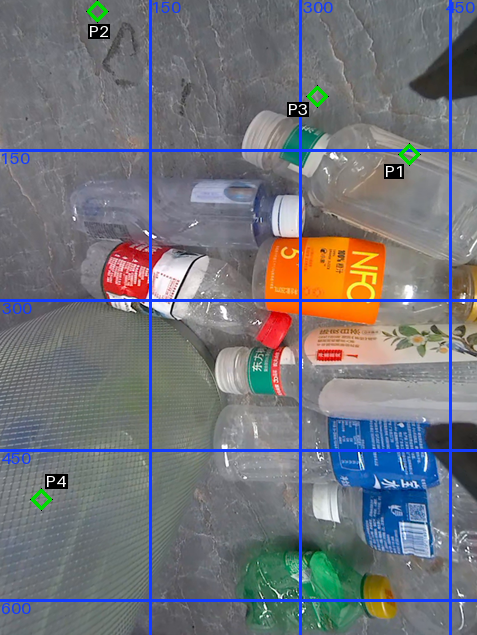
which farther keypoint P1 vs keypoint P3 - keypoint P3
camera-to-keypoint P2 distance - 28.8 centimeters
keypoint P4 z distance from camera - 21.0 centimeters
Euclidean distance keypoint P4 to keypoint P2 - 35.9 centimeters
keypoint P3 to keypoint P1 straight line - 8.9 centimeters
